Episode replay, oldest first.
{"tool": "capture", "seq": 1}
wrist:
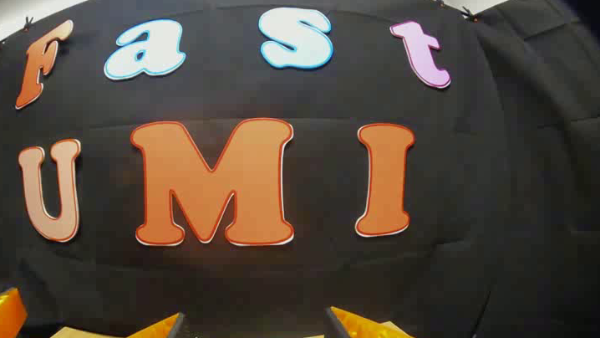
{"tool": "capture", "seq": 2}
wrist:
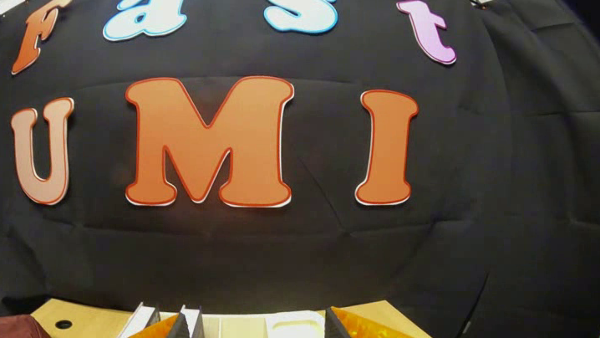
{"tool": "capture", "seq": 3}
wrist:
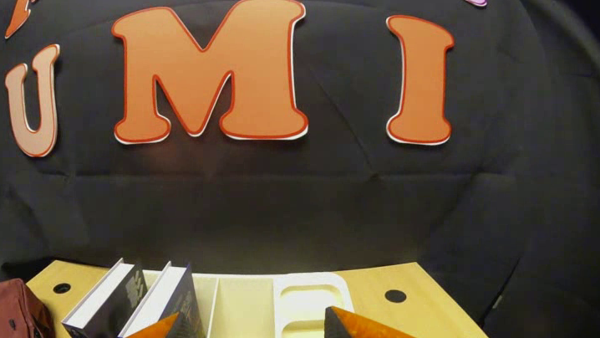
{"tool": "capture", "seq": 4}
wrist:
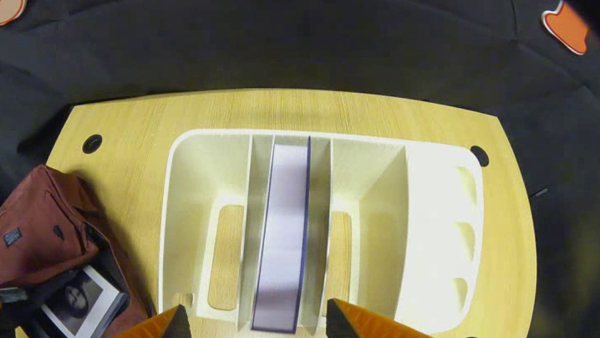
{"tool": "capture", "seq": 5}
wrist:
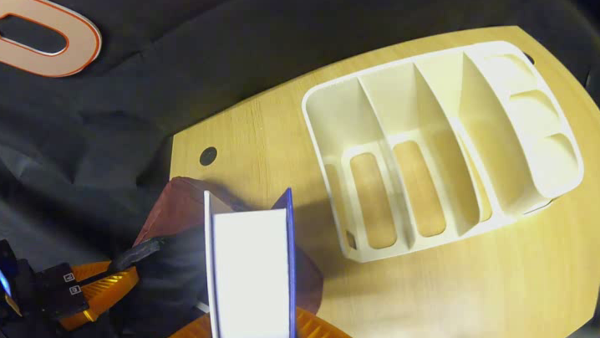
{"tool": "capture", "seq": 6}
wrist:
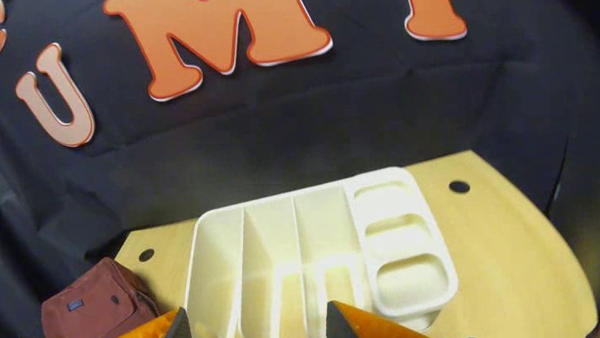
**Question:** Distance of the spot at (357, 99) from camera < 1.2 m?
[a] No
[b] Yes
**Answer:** [b] Yes

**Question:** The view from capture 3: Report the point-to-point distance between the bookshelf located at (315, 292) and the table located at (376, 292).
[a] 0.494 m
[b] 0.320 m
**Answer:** [b] 0.320 m

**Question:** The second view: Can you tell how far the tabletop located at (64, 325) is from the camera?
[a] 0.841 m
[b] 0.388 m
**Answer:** [b] 0.388 m

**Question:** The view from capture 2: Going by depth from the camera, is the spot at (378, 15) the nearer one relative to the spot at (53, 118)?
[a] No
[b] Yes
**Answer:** [a] No

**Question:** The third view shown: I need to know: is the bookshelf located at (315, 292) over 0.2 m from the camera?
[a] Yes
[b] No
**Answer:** [a] Yes

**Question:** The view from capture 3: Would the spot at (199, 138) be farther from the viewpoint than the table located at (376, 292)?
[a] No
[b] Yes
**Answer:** [a] No

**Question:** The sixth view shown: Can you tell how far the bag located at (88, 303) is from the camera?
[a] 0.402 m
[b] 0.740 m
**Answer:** [a] 0.402 m

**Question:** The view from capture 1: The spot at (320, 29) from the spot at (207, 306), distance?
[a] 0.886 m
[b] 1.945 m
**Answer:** [a] 0.886 m

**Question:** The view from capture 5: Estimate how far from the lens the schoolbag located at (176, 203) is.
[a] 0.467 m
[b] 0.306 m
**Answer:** [a] 0.467 m

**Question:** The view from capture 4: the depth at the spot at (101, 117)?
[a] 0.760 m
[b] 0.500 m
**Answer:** [b] 0.500 m

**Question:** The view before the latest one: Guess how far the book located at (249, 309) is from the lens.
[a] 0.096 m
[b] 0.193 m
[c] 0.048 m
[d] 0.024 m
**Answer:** [a] 0.096 m

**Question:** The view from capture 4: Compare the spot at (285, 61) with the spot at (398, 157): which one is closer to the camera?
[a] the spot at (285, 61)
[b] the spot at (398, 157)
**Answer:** [b] the spot at (398, 157)

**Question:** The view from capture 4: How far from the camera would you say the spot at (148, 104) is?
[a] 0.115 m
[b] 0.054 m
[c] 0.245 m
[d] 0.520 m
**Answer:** [d] 0.520 m

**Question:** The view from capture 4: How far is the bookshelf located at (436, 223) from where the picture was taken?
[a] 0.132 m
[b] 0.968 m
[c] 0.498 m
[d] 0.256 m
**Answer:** [d] 0.256 m

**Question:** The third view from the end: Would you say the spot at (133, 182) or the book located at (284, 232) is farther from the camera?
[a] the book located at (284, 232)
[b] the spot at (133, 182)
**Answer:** [b] the spot at (133, 182)

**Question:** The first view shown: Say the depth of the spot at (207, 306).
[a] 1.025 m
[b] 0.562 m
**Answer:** [b] 0.562 m

